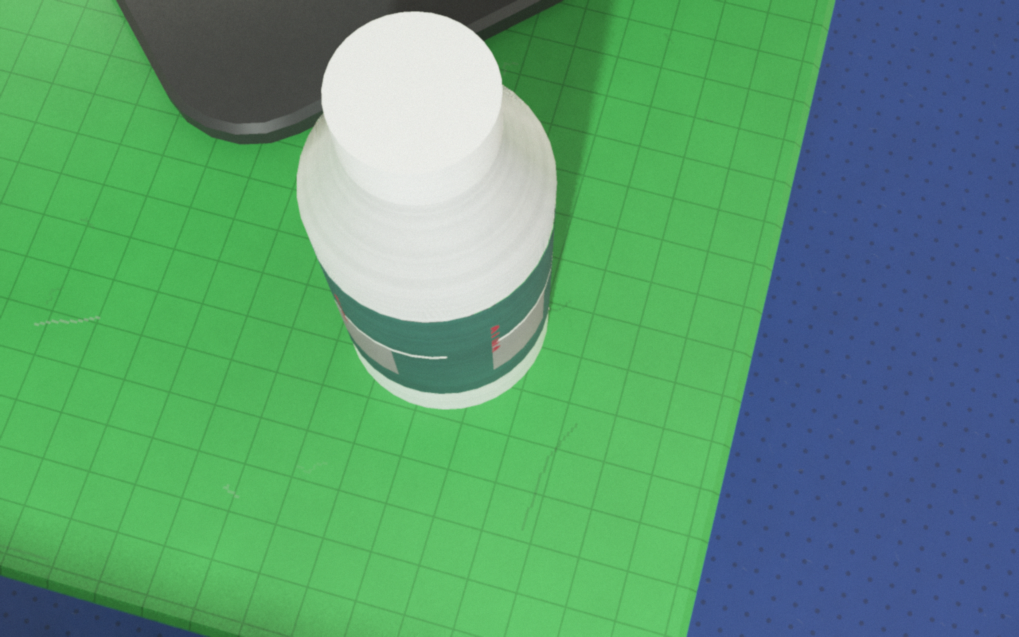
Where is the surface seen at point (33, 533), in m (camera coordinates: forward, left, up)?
(0.314, 0.113, -0.051)

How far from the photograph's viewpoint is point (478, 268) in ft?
0.796

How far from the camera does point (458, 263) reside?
0.240 meters

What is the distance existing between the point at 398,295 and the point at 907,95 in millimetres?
973

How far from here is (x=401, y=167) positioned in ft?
0.705

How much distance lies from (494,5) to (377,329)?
0.116 meters

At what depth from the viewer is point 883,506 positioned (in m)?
1.021

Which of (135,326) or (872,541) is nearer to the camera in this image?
(135,326)

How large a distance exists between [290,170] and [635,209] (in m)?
0.090

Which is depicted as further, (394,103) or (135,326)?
(135,326)

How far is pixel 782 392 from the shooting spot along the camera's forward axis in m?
1.050

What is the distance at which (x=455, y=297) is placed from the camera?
9.67 inches

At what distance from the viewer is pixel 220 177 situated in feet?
1.124

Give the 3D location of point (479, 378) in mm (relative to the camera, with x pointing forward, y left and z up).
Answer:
(302, 7, -14)

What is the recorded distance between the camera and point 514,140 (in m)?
0.239

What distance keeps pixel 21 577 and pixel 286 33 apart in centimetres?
15.0

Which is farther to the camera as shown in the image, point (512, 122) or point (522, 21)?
point (522, 21)

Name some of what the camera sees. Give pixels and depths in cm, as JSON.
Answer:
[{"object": "bottle", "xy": [431, 210], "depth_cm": 23.0}]
